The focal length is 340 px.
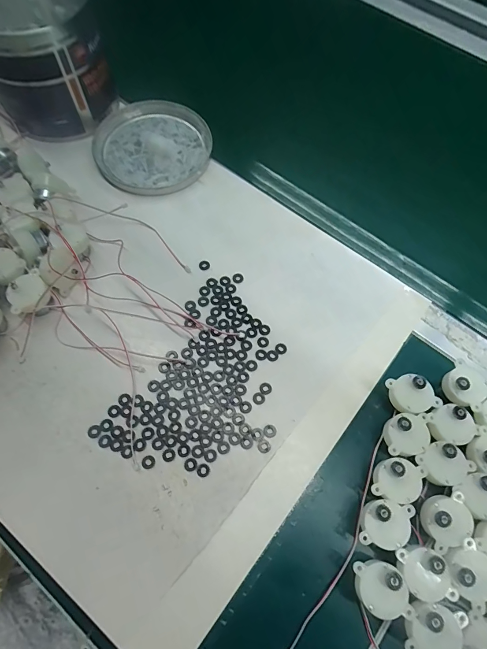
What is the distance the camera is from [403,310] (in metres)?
0.34

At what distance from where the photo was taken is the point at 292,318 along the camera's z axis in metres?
0.33

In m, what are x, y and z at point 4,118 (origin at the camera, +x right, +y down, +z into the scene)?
(-0.265, -0.226, 0.402)

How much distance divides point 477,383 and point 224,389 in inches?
8.28

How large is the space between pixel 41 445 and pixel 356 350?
0.28m

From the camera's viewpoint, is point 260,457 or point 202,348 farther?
point 202,348

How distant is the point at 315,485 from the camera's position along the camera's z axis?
0.27 meters

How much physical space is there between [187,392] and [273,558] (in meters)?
0.14

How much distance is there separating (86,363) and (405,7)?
70.5 centimetres

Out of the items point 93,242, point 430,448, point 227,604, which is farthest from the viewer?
point 93,242

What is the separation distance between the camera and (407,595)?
0.706 ft

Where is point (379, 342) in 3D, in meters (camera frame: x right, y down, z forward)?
(0.127, 0.018, 0.319)

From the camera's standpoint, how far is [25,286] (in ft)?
0.99

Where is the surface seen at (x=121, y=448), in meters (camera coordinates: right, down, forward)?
(-0.098, 0.101, 0.271)

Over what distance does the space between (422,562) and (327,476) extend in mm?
82

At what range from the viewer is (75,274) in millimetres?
325

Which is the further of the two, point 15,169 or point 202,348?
point 15,169

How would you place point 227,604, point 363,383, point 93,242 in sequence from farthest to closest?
1. point 93,242
2. point 363,383
3. point 227,604

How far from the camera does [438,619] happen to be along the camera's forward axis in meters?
0.20

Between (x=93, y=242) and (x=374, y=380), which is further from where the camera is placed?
(x=93, y=242)

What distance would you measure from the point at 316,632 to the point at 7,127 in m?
0.57

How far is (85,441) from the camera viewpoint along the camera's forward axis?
10.64 inches

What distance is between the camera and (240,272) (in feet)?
1.14
